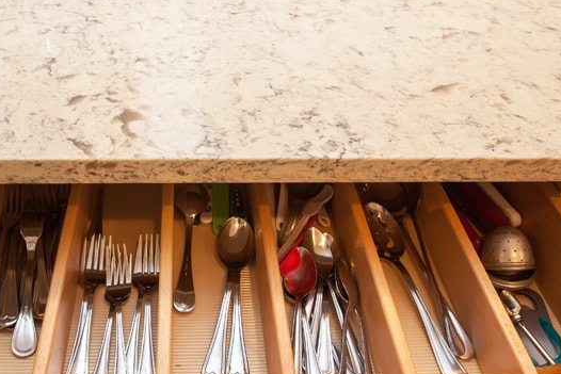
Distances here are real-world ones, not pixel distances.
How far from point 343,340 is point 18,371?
0.43m

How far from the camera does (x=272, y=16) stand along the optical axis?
0.86 m

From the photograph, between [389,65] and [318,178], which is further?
[389,65]

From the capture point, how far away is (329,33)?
0.84 meters

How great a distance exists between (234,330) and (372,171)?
286 millimetres

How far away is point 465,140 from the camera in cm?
68

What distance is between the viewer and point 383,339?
2.33 feet

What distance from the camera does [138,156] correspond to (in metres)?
0.60

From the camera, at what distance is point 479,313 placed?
0.77 meters

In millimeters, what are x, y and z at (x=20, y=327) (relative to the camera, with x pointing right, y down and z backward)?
(-347, 189, -677)

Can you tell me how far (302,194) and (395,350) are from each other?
1.06ft

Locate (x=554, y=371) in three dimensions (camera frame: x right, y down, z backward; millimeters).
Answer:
(322, 224, -726)

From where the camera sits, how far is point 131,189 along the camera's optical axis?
947 mm

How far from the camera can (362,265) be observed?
0.78 m

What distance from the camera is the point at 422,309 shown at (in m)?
0.81

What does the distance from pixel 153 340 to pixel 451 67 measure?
0.55 metres

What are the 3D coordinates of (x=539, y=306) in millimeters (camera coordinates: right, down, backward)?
(354, 169, -842)

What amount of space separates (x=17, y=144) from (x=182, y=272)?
32 centimetres

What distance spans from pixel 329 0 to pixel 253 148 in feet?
1.33

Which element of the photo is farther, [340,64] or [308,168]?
[340,64]
